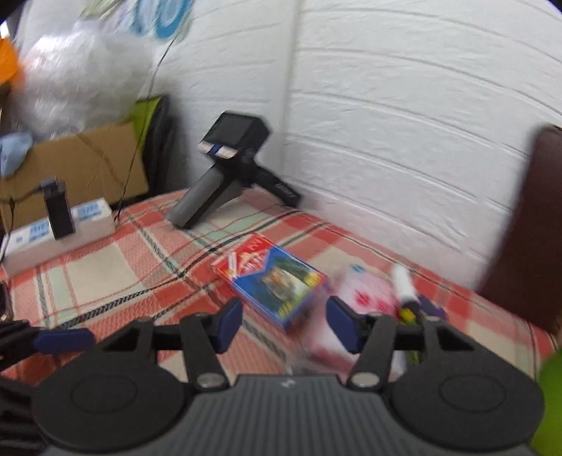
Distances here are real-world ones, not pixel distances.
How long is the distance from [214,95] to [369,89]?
1.087ft

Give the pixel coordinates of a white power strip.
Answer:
(58, 248)

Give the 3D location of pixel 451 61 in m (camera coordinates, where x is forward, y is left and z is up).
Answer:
(0.215, -0.201, 0.222)

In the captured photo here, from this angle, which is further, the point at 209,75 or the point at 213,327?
the point at 209,75

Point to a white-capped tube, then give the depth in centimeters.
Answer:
(403, 285), 20.8 centimeters

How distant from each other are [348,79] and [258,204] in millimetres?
235

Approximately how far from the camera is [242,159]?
1.028 feet

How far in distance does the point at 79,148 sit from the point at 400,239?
579mm

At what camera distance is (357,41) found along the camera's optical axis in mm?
274

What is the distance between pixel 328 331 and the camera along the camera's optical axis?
0.567 feet

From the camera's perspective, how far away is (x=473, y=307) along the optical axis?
25.4 centimetres

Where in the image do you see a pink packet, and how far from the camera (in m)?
(365, 297), 0.201 m

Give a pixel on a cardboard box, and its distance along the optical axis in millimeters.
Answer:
(76, 161), 353 millimeters

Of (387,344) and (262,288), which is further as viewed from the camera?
(262,288)

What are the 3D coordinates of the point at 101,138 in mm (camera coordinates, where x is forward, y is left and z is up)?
(386, 365, 204)

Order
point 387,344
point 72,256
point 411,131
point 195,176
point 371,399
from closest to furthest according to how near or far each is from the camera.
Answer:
point 371,399
point 387,344
point 72,256
point 411,131
point 195,176

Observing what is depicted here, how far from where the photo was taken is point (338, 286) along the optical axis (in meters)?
0.212

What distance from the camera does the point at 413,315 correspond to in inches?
7.24

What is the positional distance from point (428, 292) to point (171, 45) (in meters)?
0.786

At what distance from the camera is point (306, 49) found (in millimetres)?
323

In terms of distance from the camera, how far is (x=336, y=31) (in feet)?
0.932
